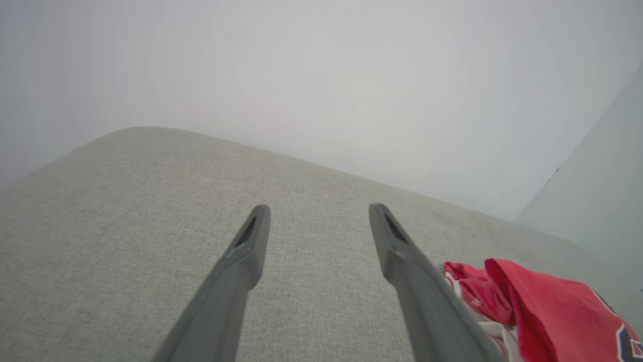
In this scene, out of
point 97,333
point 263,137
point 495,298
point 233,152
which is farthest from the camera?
point 263,137

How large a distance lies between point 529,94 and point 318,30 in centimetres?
50.5

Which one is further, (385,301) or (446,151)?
(446,151)

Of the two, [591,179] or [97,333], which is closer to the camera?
[97,333]

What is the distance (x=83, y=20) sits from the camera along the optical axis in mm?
442

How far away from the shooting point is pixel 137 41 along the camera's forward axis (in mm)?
473

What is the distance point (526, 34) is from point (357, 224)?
542 mm

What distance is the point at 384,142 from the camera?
0.610 metres

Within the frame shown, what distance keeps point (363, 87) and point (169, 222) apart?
1.495 feet

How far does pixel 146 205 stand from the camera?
0.858 ft

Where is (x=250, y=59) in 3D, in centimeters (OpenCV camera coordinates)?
(-14.5, -25.3, 50.4)

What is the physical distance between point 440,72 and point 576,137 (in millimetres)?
441

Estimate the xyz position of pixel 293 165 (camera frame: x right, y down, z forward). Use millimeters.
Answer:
(-47, -29, 427)

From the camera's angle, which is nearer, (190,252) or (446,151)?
(190,252)

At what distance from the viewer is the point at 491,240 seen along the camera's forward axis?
0.390m

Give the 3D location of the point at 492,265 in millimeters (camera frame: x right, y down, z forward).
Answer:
(159, 78, 229)

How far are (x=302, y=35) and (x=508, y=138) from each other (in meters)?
0.559

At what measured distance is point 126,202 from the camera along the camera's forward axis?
0.258 meters

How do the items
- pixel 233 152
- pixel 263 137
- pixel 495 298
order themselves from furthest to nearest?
pixel 263 137
pixel 233 152
pixel 495 298

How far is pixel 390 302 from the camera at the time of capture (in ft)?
0.783

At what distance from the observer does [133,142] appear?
37.3 centimetres

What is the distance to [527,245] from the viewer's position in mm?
414

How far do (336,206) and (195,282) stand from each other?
0.655ft
